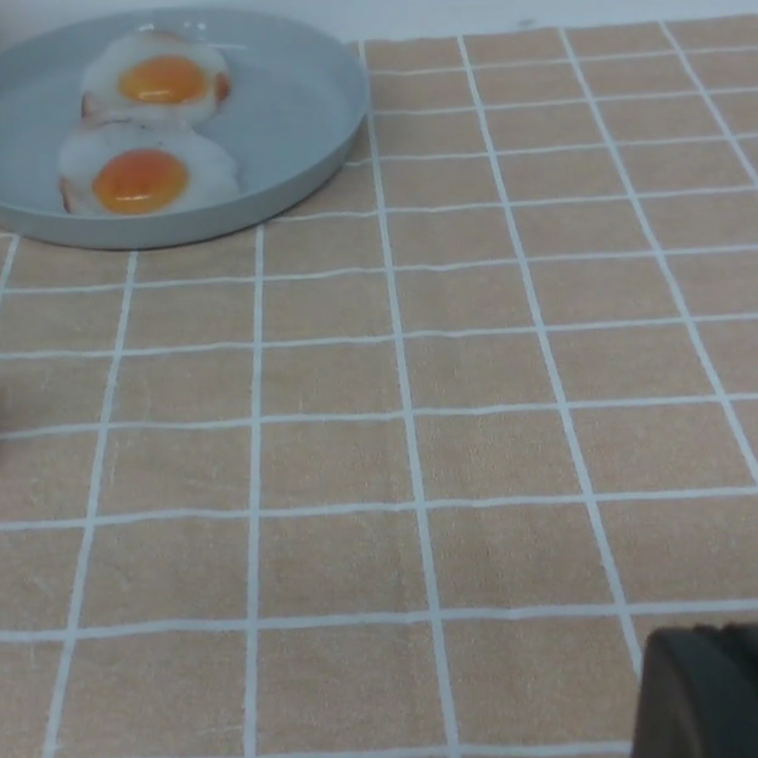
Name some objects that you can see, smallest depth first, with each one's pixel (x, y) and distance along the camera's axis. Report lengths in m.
1. fried egg: [108, 166]; 0.450 m
2. fried egg: [157, 74]; 0.511 m

